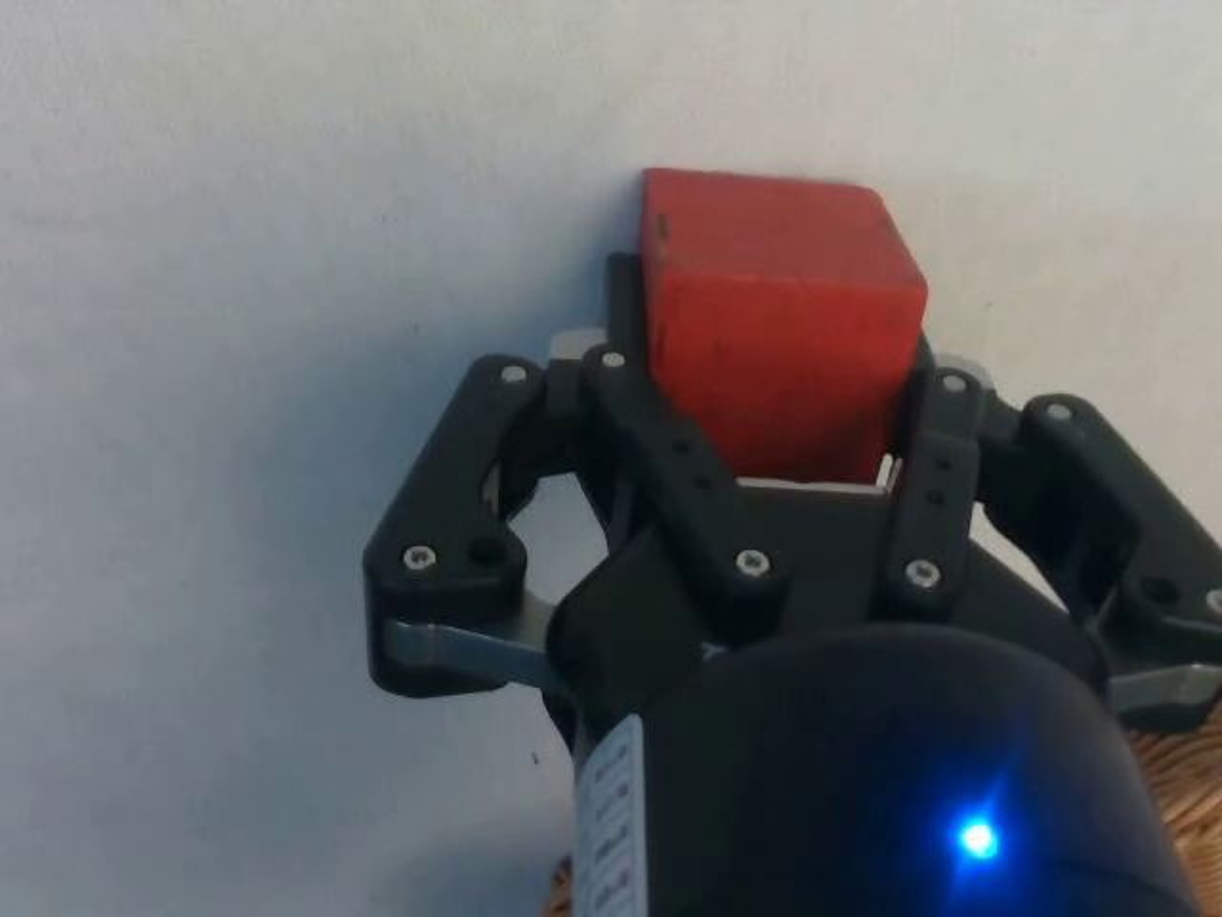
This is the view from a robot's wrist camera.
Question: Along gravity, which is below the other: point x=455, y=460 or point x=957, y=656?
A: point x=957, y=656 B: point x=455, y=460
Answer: B

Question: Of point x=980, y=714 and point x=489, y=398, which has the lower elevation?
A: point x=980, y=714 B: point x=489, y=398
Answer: B

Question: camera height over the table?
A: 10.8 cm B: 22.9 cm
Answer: B

